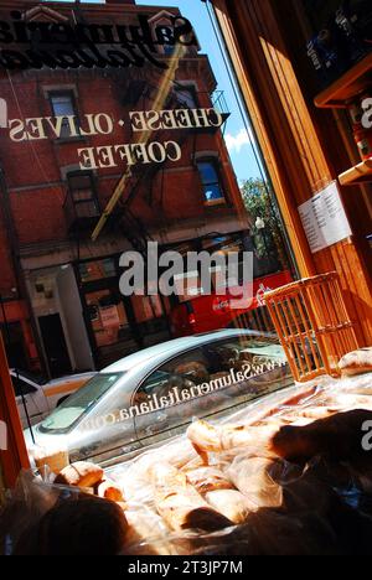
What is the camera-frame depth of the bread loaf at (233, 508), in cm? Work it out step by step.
Edges: (209, 491), (244, 521)
Physical size parallel to the image plane ≈ 11.8 cm
Apparent size = sqrt((244 - 209)^2 + (521 - 491)^2) = 46 px
Focal length ≈ 420 px
Distance from the camera = focal length * physical size / apparent size = 420 * 11.8 / 46 = 107.7 cm
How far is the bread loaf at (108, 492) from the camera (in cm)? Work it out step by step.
Edges: (97, 488), (124, 497)
Physical size parallel to the image plane ≈ 9.2 cm
Apparent size = sqrt((124 - 97)^2 + (497 - 488)^2) = 28 px
Distance from the camera = focal length * physical size / apparent size = 420 * 9.2 / 28 = 138.0 cm
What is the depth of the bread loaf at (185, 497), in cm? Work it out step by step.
Edges: (155, 464), (220, 529)
Physical size parallel to the image plane ≈ 23.8 cm
Apparent size = sqrt((220 - 155)^2 + (529 - 464)^2) = 92 px
Distance from the camera = focal length * physical size / apparent size = 420 * 23.8 / 92 = 108.7 cm
